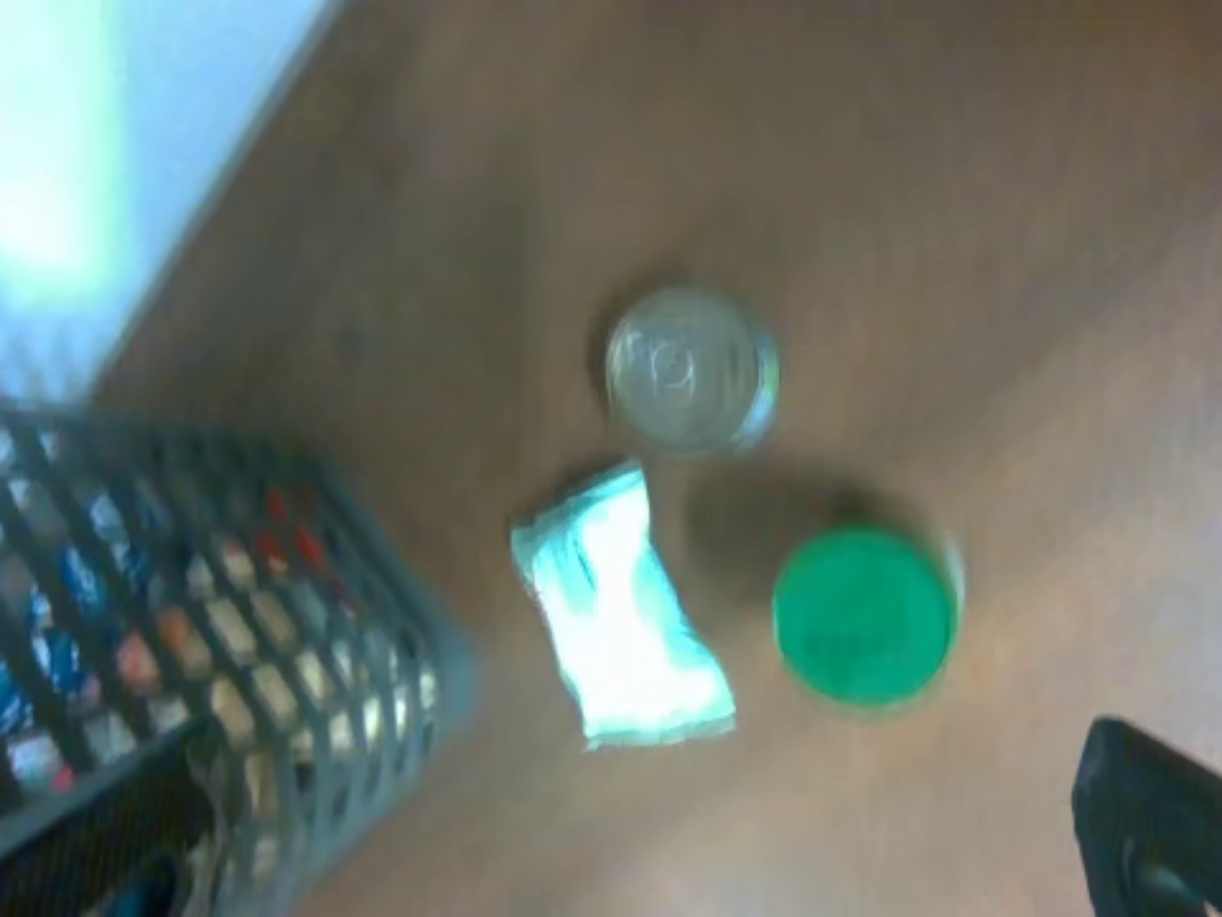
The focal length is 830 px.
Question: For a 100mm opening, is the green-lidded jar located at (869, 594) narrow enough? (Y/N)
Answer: Y

